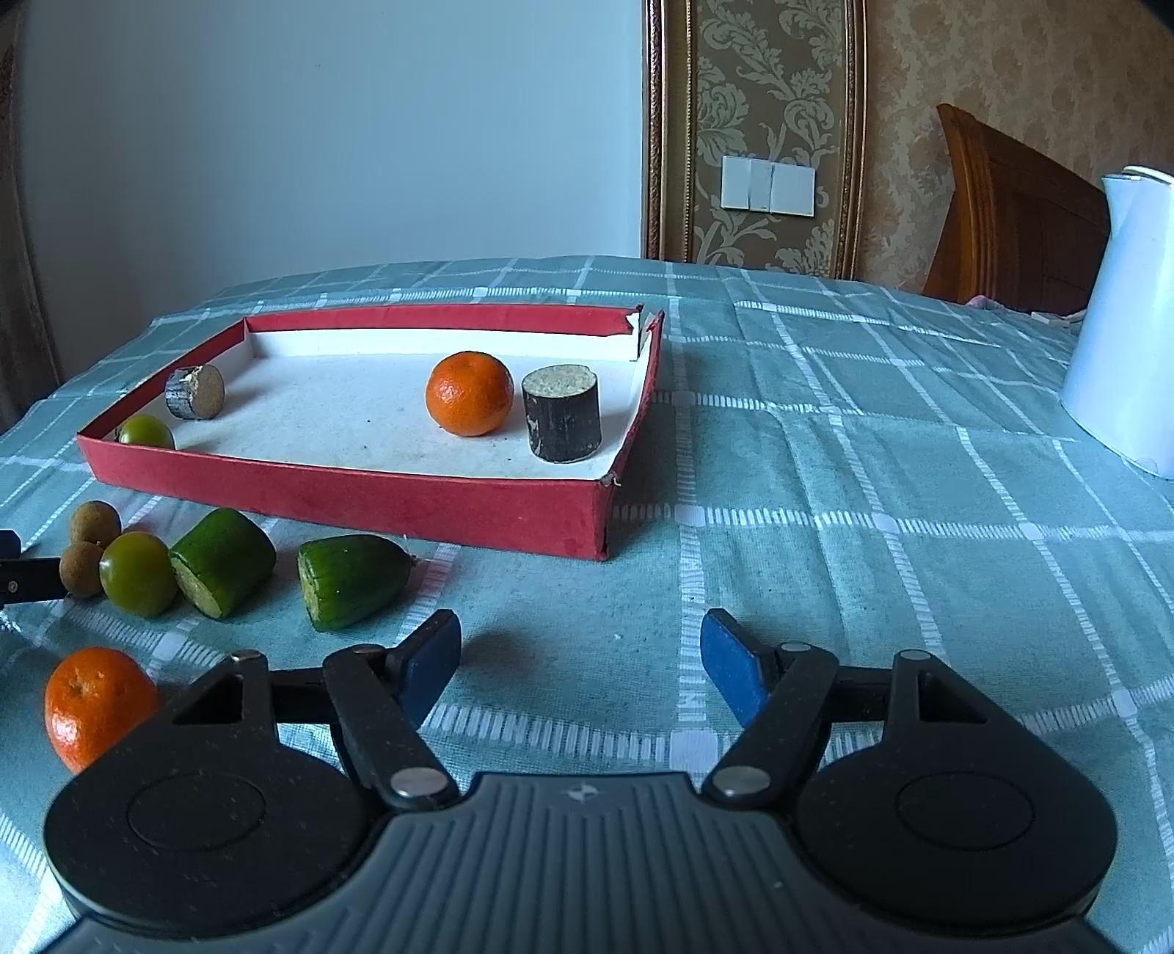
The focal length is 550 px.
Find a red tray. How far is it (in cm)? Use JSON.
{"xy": [323, 432], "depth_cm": 27.6}
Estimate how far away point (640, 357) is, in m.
0.337
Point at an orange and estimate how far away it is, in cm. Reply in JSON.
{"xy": [470, 385], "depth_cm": 25.3}
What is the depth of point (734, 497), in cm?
23.1
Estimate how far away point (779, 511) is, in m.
0.221
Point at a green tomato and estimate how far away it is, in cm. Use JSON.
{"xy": [136, 574], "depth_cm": 15.3}
